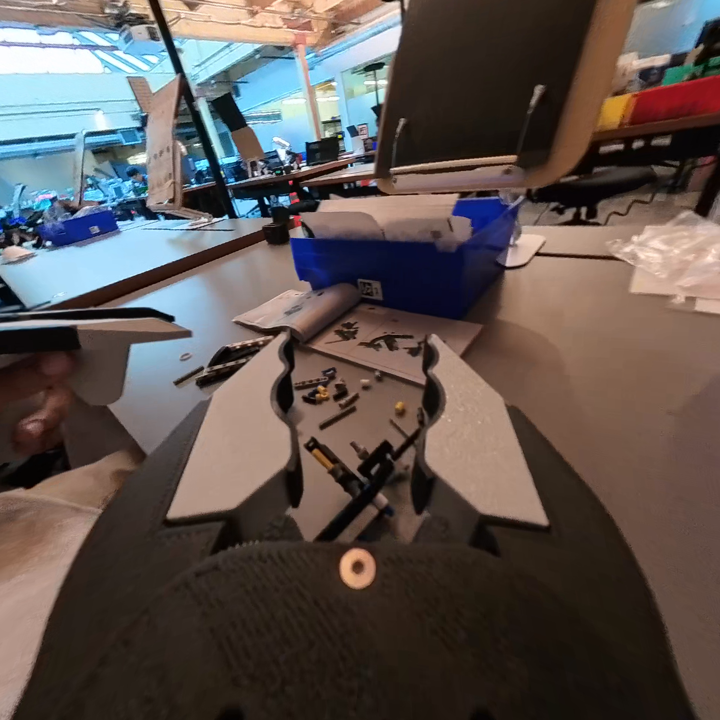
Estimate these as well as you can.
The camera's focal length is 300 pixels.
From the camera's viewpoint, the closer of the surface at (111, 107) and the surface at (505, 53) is the surface at (505, 53).
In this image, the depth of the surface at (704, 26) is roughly 1.34 m.
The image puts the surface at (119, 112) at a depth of 4.85 m.
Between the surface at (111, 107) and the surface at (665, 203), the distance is 7.43 m.
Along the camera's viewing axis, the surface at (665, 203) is 2.69 m out.
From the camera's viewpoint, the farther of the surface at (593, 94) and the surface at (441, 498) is the surface at (593, 94).
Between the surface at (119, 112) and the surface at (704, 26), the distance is 6.90 m.
